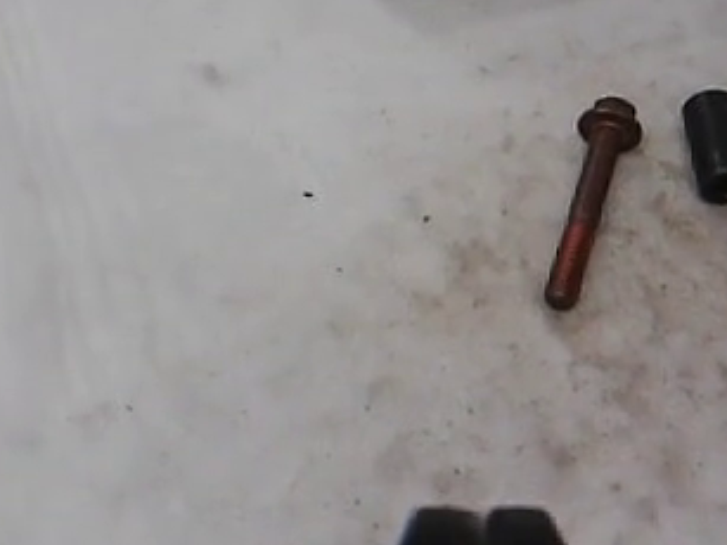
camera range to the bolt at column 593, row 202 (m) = 0.344
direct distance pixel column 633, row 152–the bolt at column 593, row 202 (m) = 0.035
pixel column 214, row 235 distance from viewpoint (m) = 0.338
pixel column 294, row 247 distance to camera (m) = 0.337
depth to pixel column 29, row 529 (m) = 0.287
